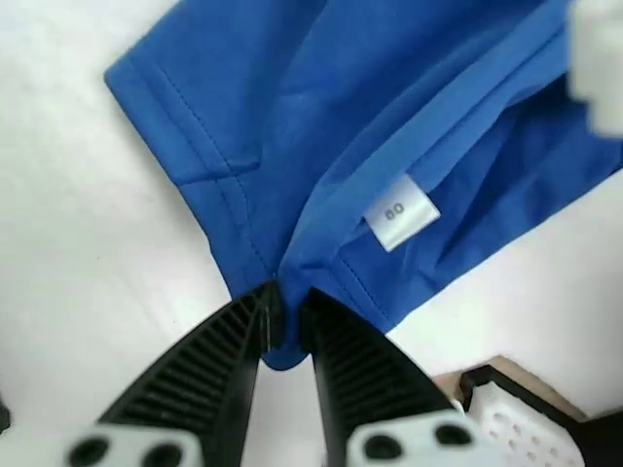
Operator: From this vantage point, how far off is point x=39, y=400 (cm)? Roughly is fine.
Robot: Roughly 23 cm
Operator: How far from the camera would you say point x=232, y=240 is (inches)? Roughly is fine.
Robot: Roughly 7 in
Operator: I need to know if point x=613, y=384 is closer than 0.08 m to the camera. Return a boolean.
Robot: False
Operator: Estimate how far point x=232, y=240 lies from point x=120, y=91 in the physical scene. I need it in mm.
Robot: Roughly 74 mm
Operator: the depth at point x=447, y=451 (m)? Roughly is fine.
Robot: Roughly 0.07 m
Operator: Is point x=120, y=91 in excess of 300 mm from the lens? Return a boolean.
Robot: False
